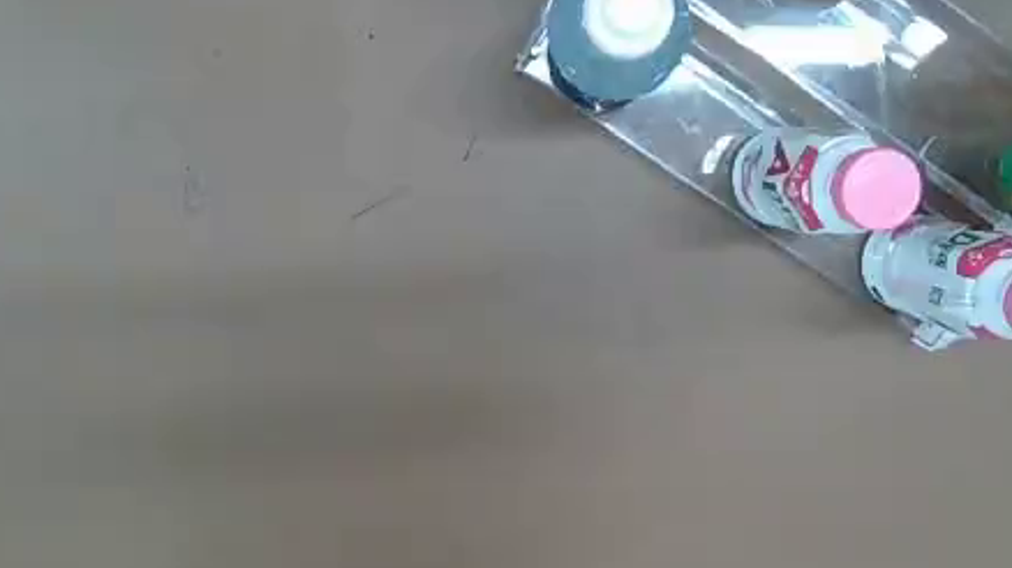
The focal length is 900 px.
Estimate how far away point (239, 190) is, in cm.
61.6
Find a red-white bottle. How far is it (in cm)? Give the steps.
Position in the image: (957, 278)
Edge pixels: (968, 335), (992, 234)
Span in pixels = sqrt((992 - 968)^2 + (335 - 234)^2) = 104 px
Physical span: about 5.7 cm
Distance = focal length * physical span / span in pixels = 900 * 5.7 / 104 = 49.3 cm
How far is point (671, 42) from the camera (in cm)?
40.2
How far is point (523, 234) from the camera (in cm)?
62.5
